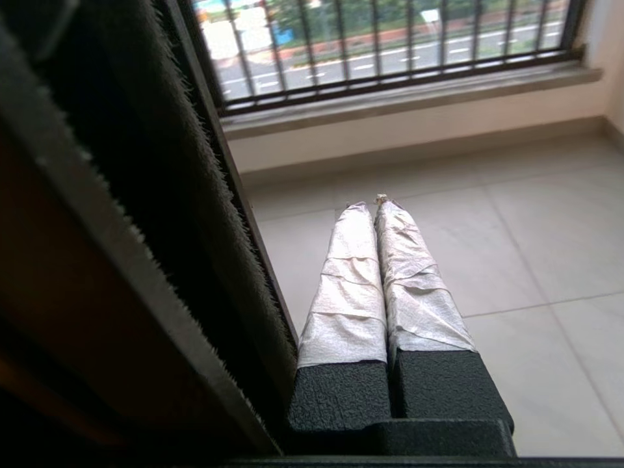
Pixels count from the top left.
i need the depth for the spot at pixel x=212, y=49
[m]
About 1.62 m

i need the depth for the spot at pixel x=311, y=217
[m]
About 1.68 m

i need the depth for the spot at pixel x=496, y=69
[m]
About 1.69 m

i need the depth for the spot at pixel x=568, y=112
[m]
About 1.75 m

